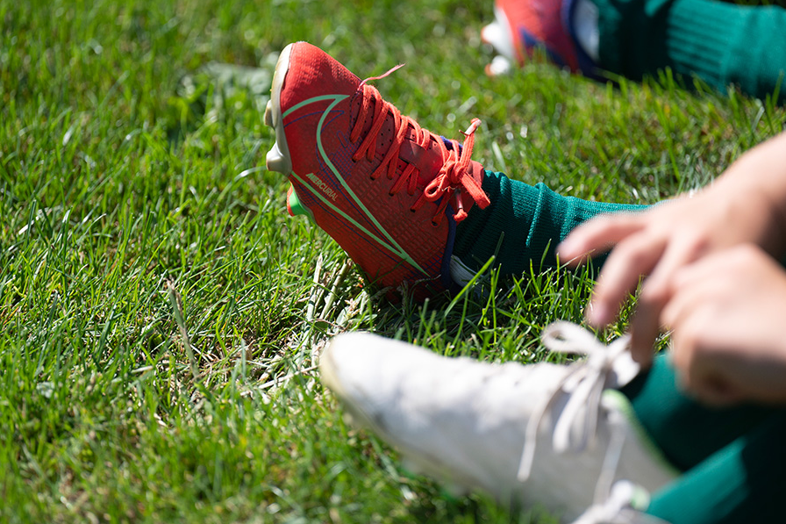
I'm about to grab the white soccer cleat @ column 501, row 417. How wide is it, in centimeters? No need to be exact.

11 cm

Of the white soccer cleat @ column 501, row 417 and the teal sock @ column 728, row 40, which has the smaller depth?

the white soccer cleat

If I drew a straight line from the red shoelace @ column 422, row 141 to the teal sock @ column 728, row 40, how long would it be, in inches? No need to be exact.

14 in

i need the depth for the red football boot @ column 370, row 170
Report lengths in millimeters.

773 mm

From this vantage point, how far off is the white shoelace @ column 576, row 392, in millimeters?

647 mm

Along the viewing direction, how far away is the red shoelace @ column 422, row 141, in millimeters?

796 mm

